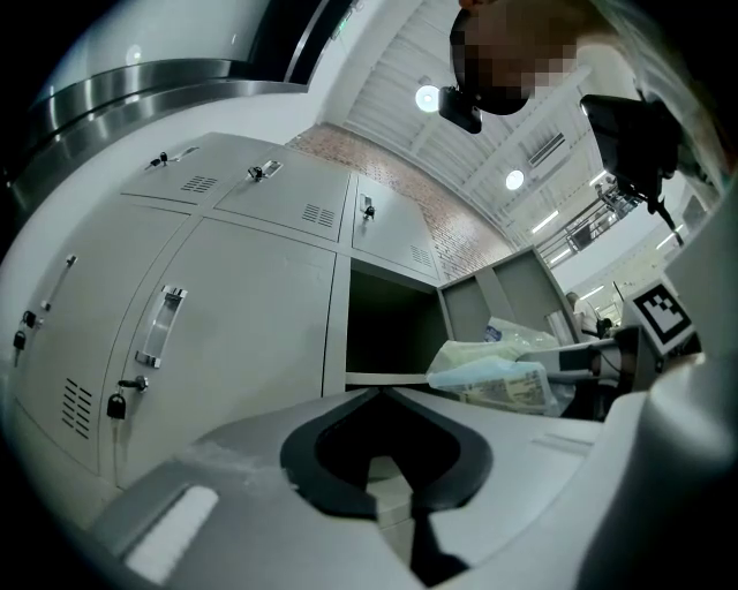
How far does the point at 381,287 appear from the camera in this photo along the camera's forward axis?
40.4cm

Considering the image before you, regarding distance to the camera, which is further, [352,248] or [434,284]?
[434,284]

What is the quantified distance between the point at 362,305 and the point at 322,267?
194mm

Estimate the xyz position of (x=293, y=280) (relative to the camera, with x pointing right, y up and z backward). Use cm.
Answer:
(-11.9, 2.6, -25.3)

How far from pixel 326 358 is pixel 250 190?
0.377 metres

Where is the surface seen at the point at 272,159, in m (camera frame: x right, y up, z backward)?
(-0.286, 0.401, -0.387)

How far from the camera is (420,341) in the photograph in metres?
0.447

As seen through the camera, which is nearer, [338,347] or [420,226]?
[338,347]

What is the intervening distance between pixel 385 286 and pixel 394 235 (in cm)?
15.5

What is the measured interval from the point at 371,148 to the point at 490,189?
3.234 metres

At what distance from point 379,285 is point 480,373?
0.281 metres

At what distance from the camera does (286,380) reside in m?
0.184

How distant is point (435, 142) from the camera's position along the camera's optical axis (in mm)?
2860

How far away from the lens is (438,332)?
398mm

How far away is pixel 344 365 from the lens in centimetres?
22.9

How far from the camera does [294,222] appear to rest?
1.017 ft

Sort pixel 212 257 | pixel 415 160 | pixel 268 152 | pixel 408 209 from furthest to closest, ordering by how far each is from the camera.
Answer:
1. pixel 415 160
2. pixel 408 209
3. pixel 268 152
4. pixel 212 257

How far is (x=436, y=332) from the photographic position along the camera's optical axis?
1.331 feet

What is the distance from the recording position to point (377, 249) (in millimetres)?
390

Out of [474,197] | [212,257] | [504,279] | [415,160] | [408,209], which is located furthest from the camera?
[474,197]

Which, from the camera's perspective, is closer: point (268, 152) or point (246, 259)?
point (246, 259)

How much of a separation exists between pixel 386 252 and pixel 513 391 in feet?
1.148

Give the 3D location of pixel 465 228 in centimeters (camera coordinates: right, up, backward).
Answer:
(137.0, 100.6, -227.2)
